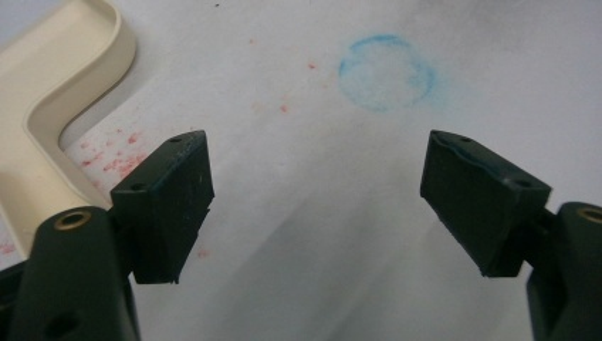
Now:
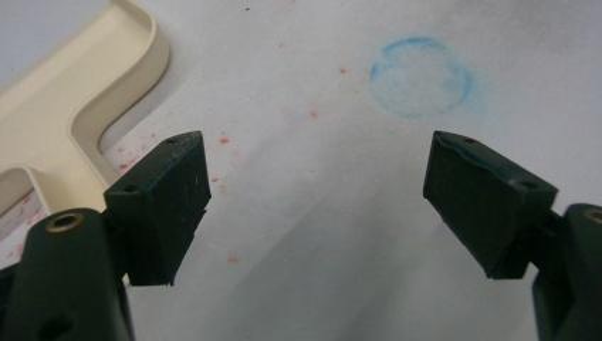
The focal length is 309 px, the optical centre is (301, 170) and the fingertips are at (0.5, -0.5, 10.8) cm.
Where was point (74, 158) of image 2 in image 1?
[31, 154]
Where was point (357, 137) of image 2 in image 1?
[326, 130]
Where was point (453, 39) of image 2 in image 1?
[417, 37]
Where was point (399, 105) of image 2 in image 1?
[366, 100]
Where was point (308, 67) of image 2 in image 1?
[278, 63]
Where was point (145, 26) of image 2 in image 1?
[109, 19]
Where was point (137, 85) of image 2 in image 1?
[101, 80]
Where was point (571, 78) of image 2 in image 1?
[522, 75]
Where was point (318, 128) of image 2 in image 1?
[288, 122]
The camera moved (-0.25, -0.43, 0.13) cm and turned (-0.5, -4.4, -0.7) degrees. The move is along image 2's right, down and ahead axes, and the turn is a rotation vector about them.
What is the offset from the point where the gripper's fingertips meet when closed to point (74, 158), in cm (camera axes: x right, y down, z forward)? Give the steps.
In image 1: (31, 154)
Lens distortion: small
With the camera's turn undone = (31, 154) rotated by (0.5, 4.4, 0.7) degrees = (70, 149)
Parallax in y = 149 − 158 = -9 px, too small to triangulate
Depth by eye ≈ 16.8 cm
Right of the camera ≈ -12.5 cm
Down from the camera ≈ -0.7 cm
Offset = (right, down, depth) − fingertips = (-12.5, -0.7, 16.8) − (0.5, -0.5, 10.8) = (-13.0, -0.2, 6.0) cm
Between the fingers? no
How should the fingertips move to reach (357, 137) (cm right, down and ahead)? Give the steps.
In image 1: (326, 130)
Lens distortion: small, but there's too little parallax to triangulate reliably
Depth by eye ≈ 14.0 cm
Right of the camera = (x − centre x) × depth ÷ focal length = (357 − 301) × 14.0 ÷ 309 = 2.5 cm
Down from the camera = (y − centre y) × depth ÷ focal length = (137 − 170) × 14.0 ÷ 309 = -1.5 cm
Offset = (right, down, depth) − fingertips = (2.5, -1.5, 14.0) − (0.5, -0.5, 10.8) = (2.0, -1.0, 3.2) cm
Between the fingers? no
